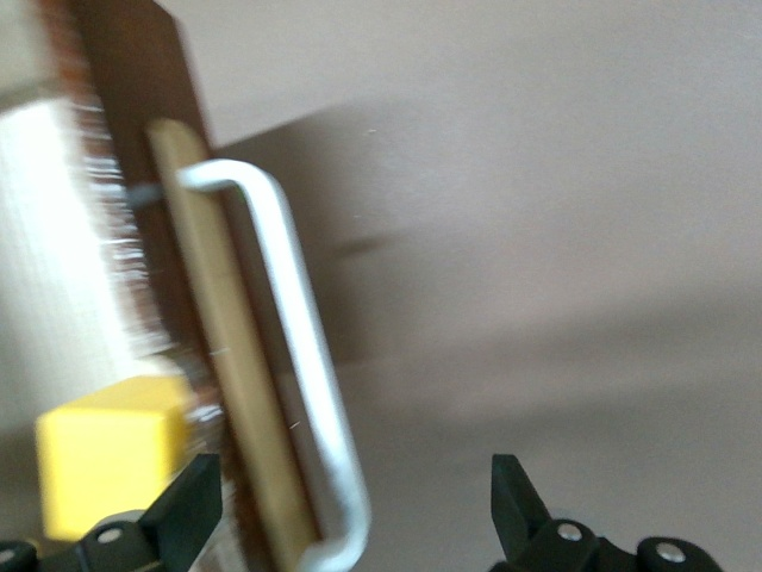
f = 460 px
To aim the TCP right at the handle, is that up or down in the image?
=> Down
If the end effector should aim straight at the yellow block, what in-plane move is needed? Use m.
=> Left 0.089 m, up 0.006 m
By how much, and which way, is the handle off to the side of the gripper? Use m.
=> Left 0.009 m
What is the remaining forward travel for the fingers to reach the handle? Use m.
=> 0.013 m
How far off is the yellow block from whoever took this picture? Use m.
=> 0.165 m
